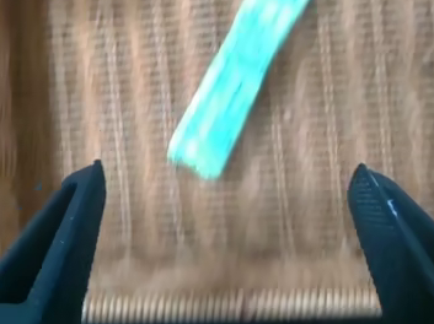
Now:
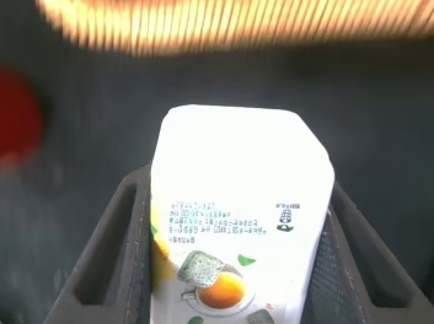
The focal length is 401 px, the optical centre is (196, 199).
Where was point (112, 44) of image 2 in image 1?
hidden
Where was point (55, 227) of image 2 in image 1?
out of view
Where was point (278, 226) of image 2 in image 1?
out of view
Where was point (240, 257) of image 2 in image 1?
out of view
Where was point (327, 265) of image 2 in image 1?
on the gripper
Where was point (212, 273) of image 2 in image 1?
out of view
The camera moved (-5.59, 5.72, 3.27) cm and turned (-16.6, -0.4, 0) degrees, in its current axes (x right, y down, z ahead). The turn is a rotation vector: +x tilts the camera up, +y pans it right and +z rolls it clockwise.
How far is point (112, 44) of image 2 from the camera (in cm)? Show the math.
Match in image 1: hidden, so can't triangulate
Depth by eye ≈ 20.5 cm
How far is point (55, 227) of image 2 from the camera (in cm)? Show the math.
Match in image 1: out of view, so can't triangulate
Depth by eye ≈ 24.4 cm
